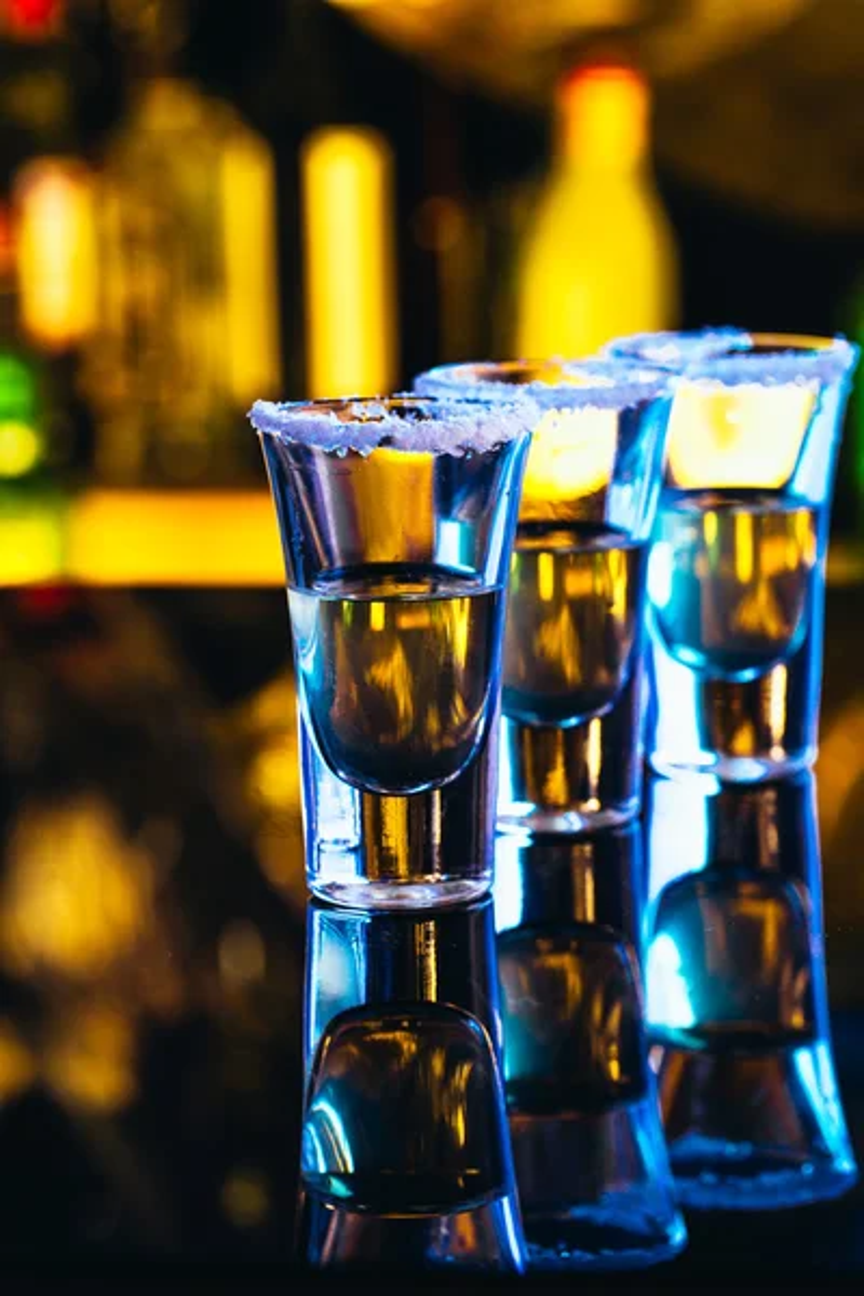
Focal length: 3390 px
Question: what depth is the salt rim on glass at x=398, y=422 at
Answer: 58.2 cm

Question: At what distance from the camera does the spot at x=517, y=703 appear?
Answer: 64.9 cm

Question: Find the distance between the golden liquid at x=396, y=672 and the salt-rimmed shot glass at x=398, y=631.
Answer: 0.7 cm

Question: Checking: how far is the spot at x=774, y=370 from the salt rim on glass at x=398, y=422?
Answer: 12.0 cm

